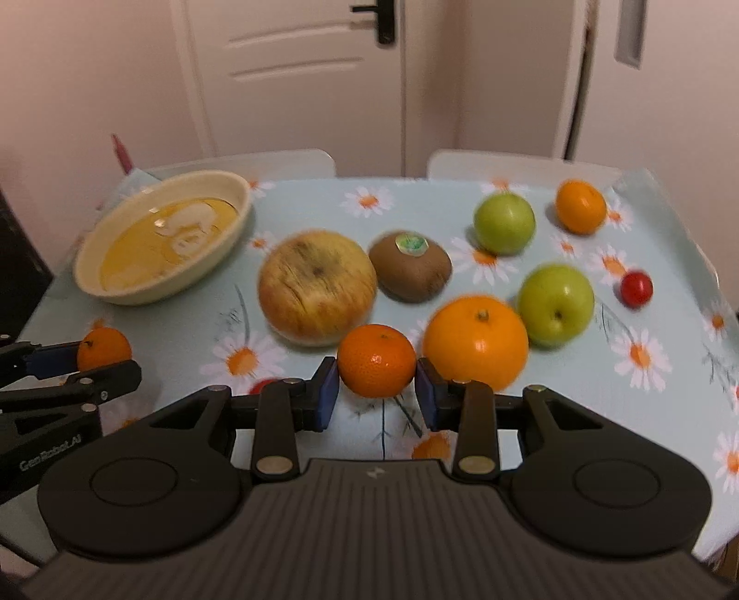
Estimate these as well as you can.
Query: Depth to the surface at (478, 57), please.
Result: 0.73 meters
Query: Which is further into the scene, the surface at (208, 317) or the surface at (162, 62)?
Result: the surface at (162, 62)
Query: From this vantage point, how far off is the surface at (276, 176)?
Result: 0.37 meters
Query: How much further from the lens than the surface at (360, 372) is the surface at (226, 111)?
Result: 0.99 meters
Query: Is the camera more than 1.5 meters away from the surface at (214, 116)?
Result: no
